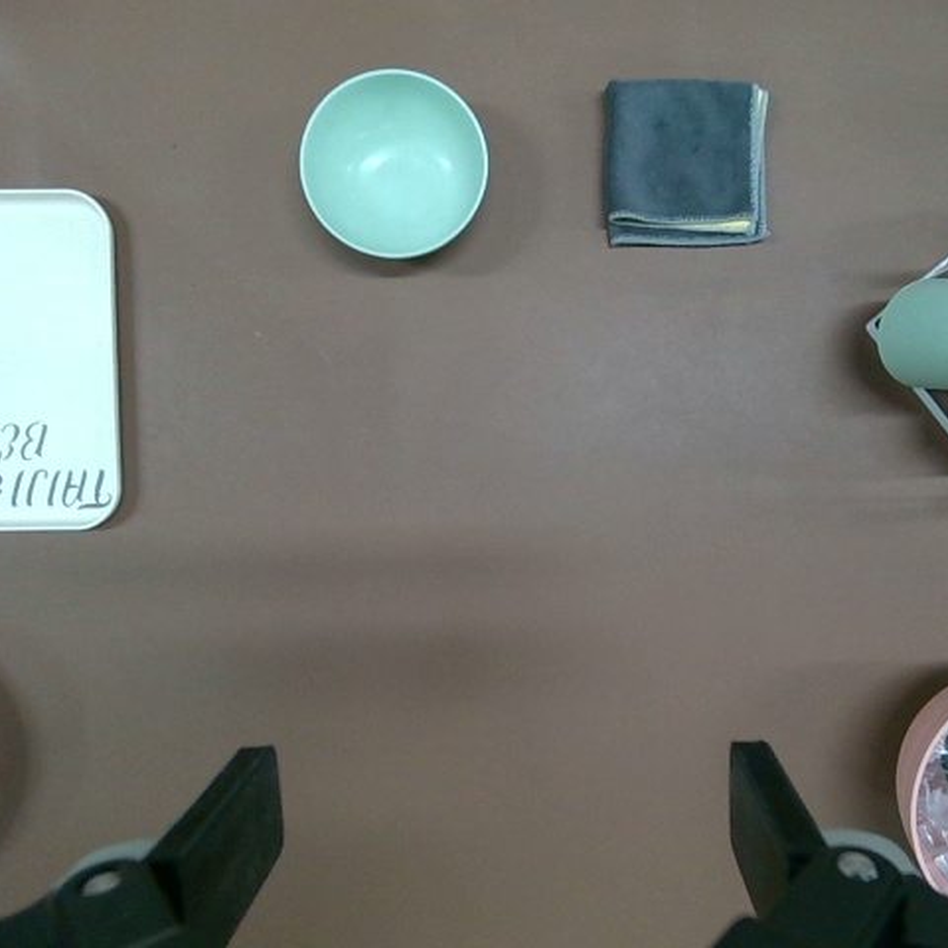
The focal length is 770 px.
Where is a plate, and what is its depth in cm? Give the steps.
Pixel: (20, 334)
Endpoints: (20, 190), (20, 528)
Span in the image = 528 - 190 = 338 px
True span ≈ 26.6 cm
Depth = focal length * true span / span in the image = 770 * 26.6 / 338 = 60.6 cm
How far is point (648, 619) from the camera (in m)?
0.61
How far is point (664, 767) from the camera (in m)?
0.61
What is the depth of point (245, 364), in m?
0.60
